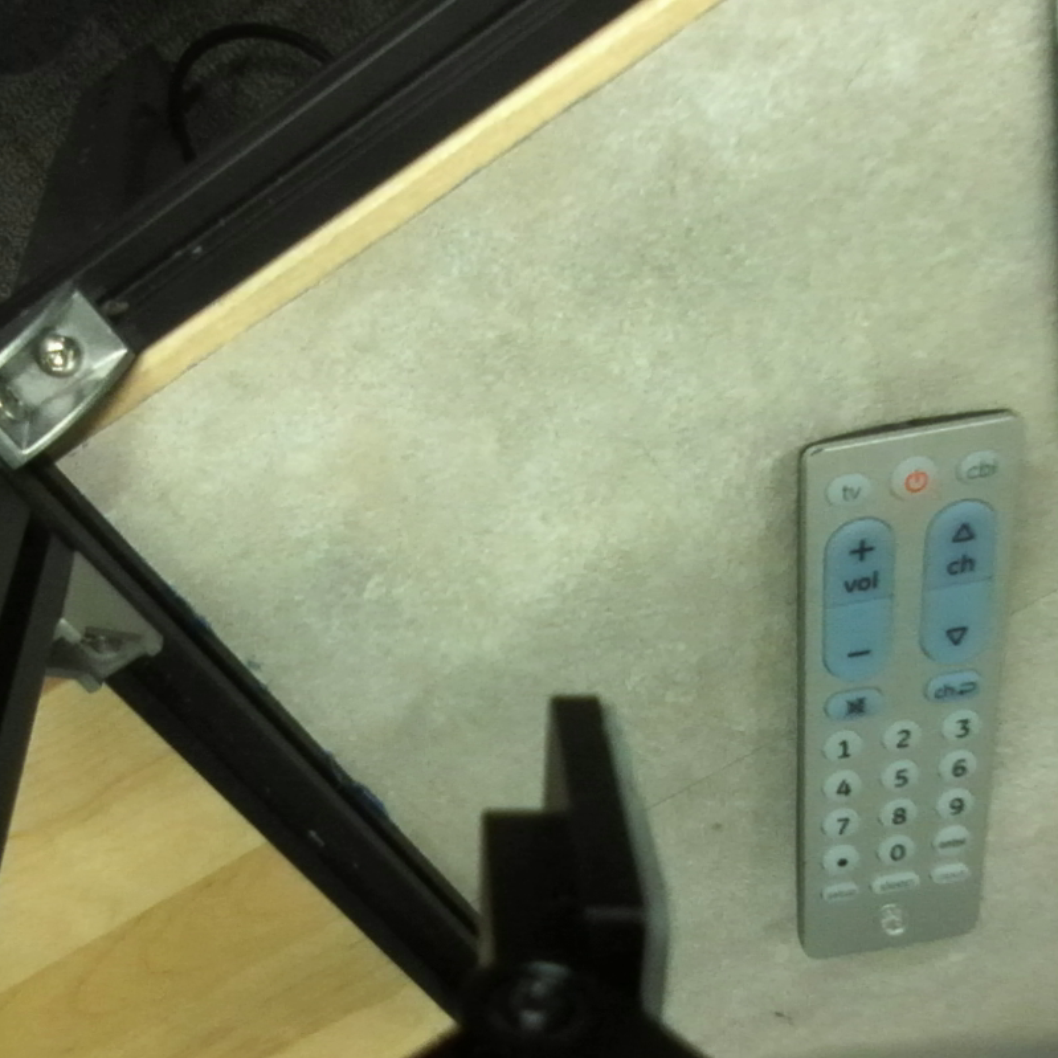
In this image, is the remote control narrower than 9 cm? yes
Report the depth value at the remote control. ~30.8 cm
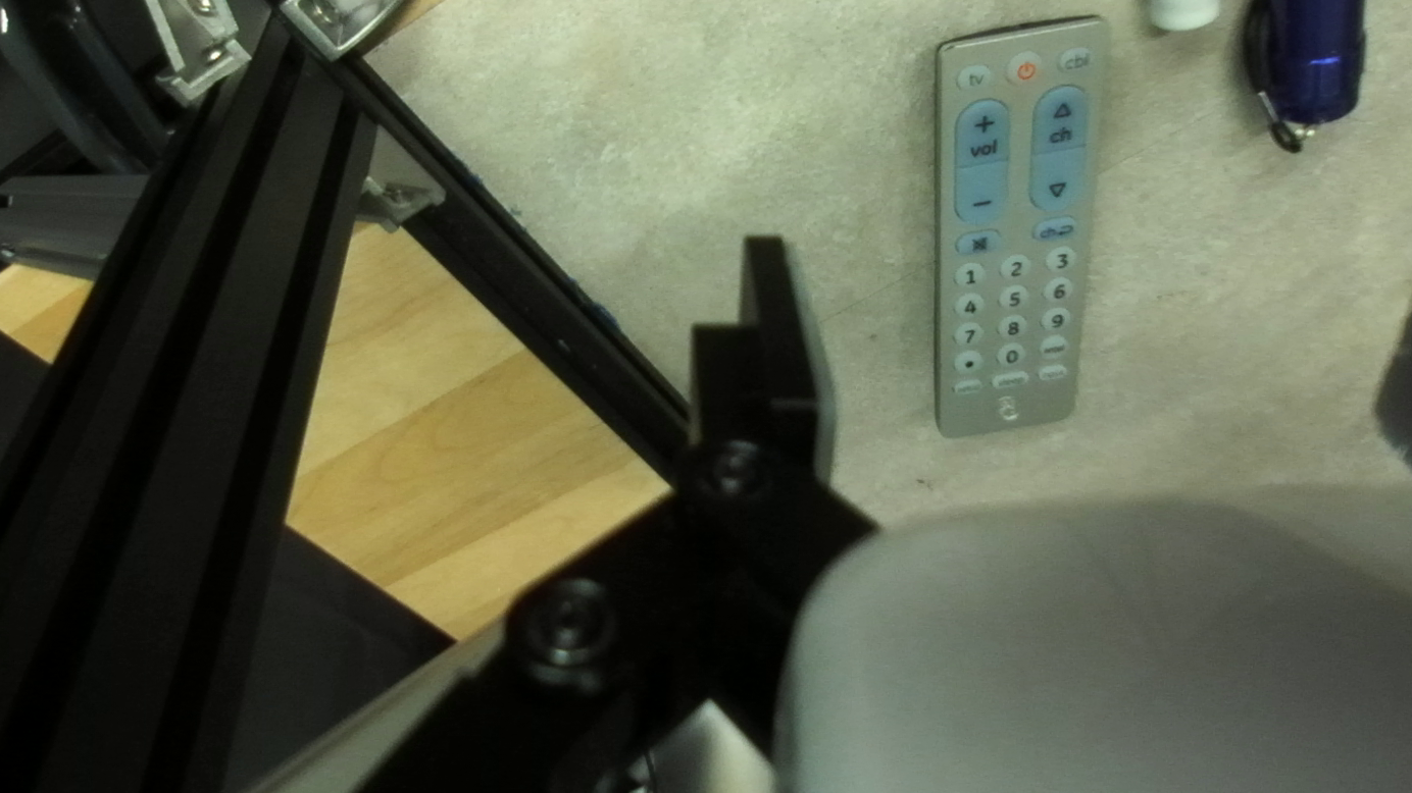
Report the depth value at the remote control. ~30.8 cm
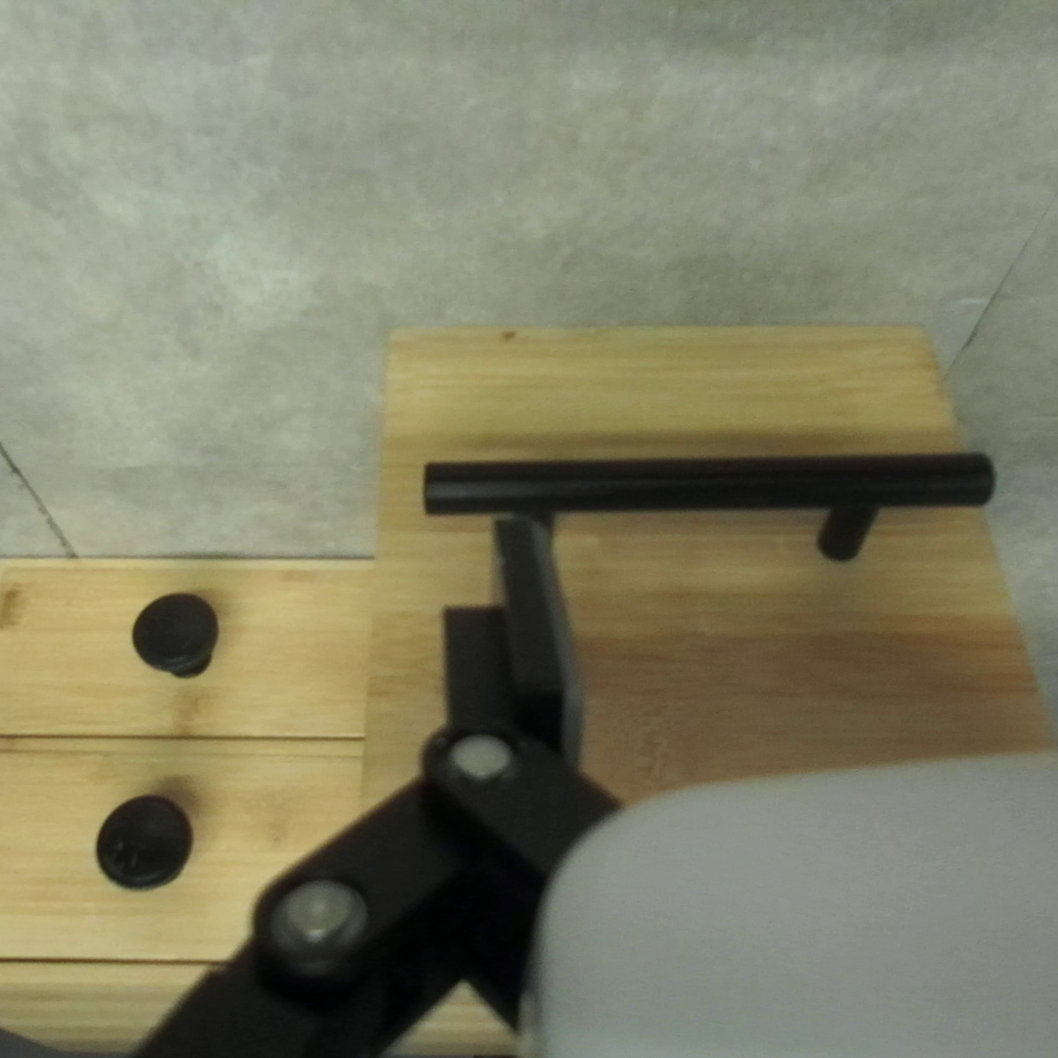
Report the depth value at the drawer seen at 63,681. ~40.0 cm
